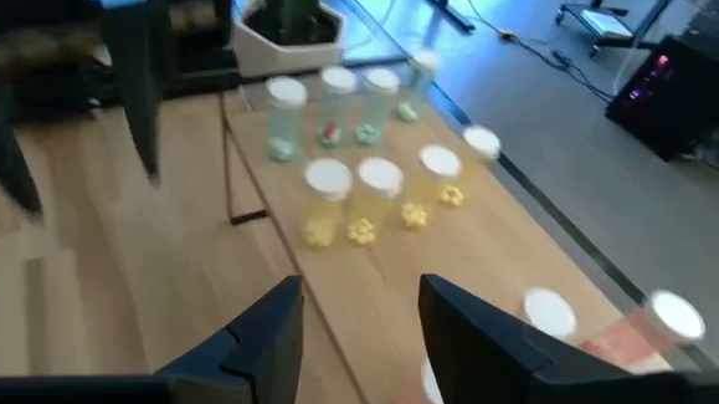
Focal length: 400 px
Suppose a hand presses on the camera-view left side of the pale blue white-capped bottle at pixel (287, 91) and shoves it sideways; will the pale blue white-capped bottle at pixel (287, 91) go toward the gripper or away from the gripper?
toward the gripper

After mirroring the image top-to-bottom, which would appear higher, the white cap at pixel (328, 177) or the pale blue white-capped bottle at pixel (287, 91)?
the white cap

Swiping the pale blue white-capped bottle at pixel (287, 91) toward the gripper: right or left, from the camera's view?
right

